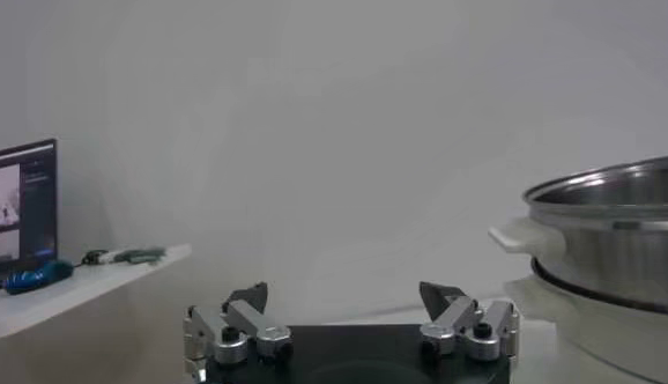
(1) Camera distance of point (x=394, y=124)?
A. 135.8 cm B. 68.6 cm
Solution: B
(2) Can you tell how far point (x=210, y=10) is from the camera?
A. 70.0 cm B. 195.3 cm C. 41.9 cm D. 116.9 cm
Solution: A
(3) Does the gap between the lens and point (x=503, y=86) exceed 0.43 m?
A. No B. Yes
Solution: B
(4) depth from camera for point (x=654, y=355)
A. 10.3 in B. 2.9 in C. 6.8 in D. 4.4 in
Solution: A
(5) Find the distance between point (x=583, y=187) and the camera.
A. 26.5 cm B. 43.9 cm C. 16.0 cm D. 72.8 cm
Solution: B
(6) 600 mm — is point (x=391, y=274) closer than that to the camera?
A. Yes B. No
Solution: B
